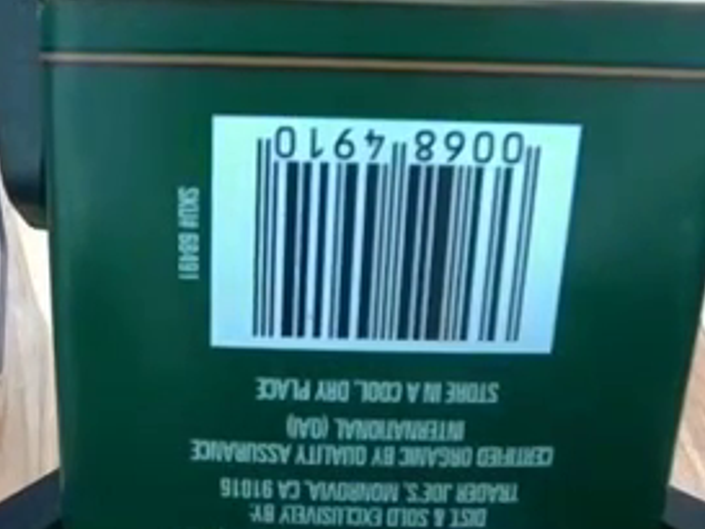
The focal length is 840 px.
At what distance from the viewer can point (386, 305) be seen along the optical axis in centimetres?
6.9

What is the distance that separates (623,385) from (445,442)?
0.052 feet

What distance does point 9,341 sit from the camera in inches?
13.03

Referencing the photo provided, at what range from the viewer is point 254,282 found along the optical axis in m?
0.068

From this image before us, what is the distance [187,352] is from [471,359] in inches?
0.94

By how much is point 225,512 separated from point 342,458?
0.038ft

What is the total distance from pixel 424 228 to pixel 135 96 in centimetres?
2.5

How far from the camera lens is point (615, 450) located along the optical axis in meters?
0.075

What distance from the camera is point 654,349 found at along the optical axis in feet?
0.239

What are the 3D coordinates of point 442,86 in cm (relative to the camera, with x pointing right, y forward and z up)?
(0.7, 6.6, 1.3)

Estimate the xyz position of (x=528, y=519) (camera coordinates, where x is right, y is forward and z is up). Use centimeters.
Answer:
(1.6, 7.5, -2.3)

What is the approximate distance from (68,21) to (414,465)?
4.6 centimetres

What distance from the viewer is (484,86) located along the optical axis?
66 mm

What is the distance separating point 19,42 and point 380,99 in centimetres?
3.3

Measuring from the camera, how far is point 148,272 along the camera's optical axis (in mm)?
67

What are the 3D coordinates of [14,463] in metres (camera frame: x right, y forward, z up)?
(-0.126, 0.296, -0.074)

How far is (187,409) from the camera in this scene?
0.230 ft

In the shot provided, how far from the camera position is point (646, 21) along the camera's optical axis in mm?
66
